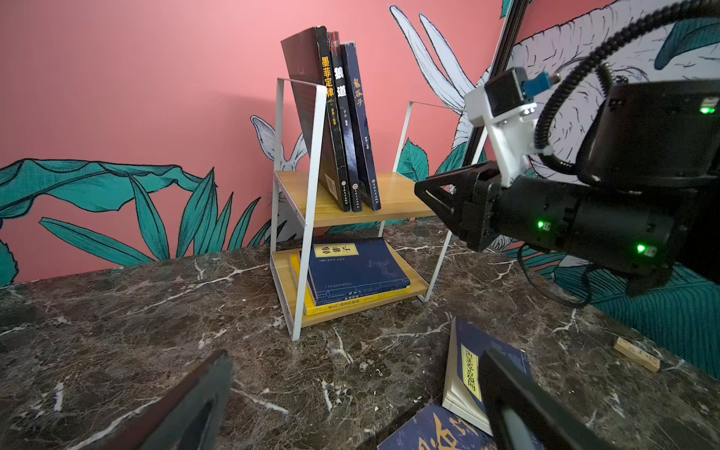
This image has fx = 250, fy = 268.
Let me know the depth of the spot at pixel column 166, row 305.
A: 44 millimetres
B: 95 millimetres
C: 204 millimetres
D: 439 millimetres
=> D
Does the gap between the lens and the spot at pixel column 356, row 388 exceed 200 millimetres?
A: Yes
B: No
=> A
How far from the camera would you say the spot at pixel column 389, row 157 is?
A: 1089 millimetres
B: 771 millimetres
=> B
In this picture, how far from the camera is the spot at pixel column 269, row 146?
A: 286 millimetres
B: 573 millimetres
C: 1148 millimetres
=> B
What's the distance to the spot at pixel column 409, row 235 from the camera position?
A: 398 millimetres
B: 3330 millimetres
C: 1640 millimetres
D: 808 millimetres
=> D
